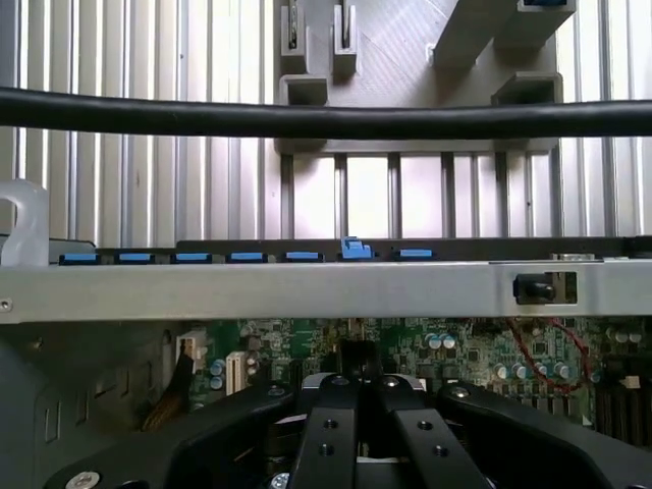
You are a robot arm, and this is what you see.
Input: camera distance: the spot at pixel x=603, y=473 less than the spot at pixel x=355, y=233?
Output: yep
Input: Find the depth of the spot at pixel x=415, y=361.
Output: ~271mm
Input: I want to know how far the spot at pixel x=519, y=83 is from the camera.
Output: ~256mm
Input: How far does the camera sit from the spot at pixel x=638, y=347?
Output: ~268mm
Input: How far does the camera sit from the spot at pixel x=559, y=339?
Output: ~270mm
Input: Distance of the spot at pixel x=264, y=53 from the lens?
Output: ~297mm
Input: Say how far the spot at pixel x=603, y=473 is from the spot at pixel x=519, y=83.
Output: ~247mm
